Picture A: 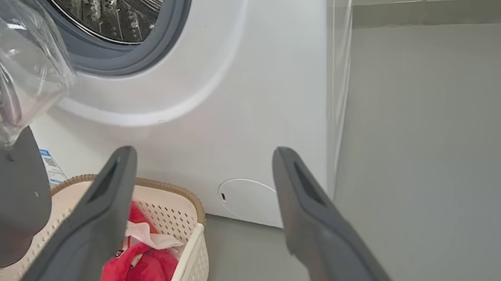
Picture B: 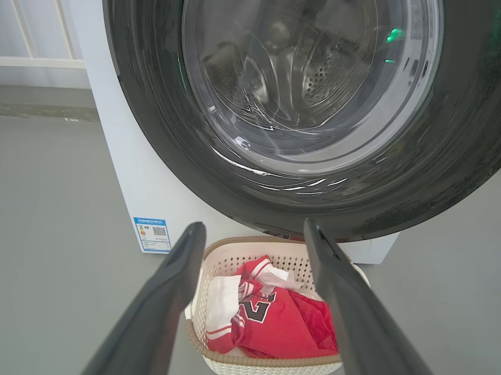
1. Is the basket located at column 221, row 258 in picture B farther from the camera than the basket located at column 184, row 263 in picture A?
yes
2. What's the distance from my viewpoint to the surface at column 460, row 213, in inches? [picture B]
30.4
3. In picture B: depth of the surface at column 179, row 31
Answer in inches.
12.7
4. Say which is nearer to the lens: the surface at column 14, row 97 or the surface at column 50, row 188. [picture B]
surface at column 50, row 188
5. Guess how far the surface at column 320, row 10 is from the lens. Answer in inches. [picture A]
11.5
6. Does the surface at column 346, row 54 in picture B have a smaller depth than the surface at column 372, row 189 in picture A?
yes
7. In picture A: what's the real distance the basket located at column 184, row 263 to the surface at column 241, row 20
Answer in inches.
10.2
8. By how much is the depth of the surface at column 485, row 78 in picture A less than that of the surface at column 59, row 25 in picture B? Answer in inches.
4.7
